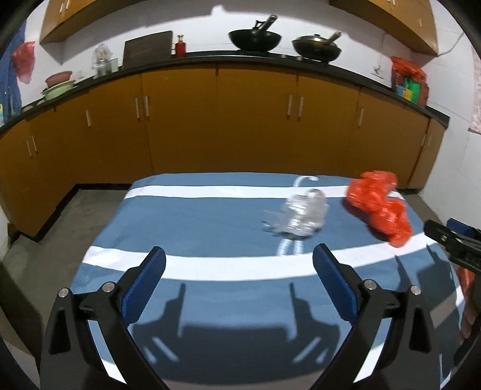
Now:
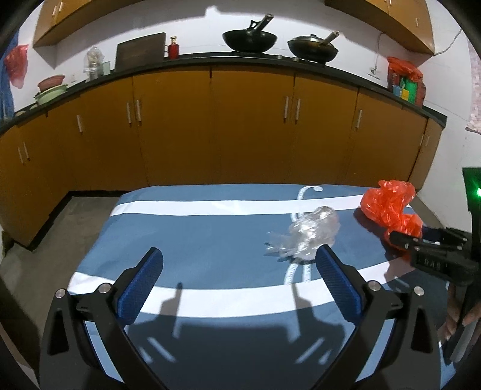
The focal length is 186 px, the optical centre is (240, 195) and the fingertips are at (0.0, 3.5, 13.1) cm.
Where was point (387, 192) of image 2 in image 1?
[369, 180]
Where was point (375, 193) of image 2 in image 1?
[359, 183]
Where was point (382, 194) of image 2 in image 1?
[365, 182]
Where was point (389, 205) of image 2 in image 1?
[371, 191]
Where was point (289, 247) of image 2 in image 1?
[282, 223]
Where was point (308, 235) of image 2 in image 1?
[300, 213]
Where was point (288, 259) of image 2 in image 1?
[282, 235]
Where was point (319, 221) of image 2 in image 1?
[308, 200]
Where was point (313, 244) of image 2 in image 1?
[304, 221]
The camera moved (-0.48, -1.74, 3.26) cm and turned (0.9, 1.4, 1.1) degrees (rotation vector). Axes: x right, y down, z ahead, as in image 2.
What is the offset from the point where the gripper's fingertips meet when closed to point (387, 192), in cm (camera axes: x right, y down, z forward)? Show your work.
Match in image 1: (369, 180)
Lens distortion: too large to triangulate
Depth ≈ 19.1 cm
Right of the camera ≈ 19.9 cm
Down from the camera ≈ -0.3 cm
Offset = (right, down, depth) − fingertips = (19.9, -0.3, 19.1) − (0.0, 3.5, 13.1) = (19.9, -3.8, 6.0) cm
Is that point where the fingertips would close? no
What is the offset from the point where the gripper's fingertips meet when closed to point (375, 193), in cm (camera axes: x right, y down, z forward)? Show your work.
Match in image 1: (359, 183)
Lens distortion: too large to triangulate
Depth ≈ 20.4 cm
Right of the camera ≈ 18.4 cm
Down from the camera ≈ -0.1 cm
Offset = (right, down, depth) − fingertips = (18.4, -0.1, 20.4) − (0.0, 3.5, 13.1) = (18.4, -3.6, 7.3) cm
Is that point where the fingertips would close? no
